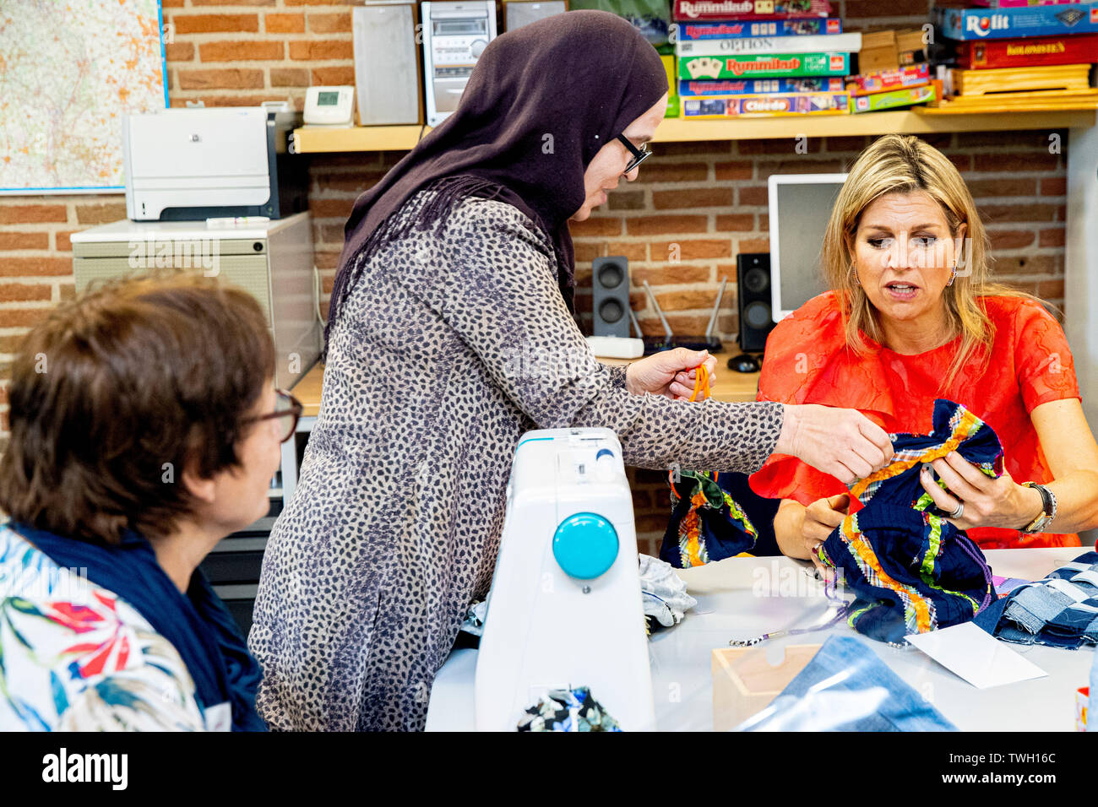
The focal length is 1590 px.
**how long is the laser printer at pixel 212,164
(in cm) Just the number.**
35

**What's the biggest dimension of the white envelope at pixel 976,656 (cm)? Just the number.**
17

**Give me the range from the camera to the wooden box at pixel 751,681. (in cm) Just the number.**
175

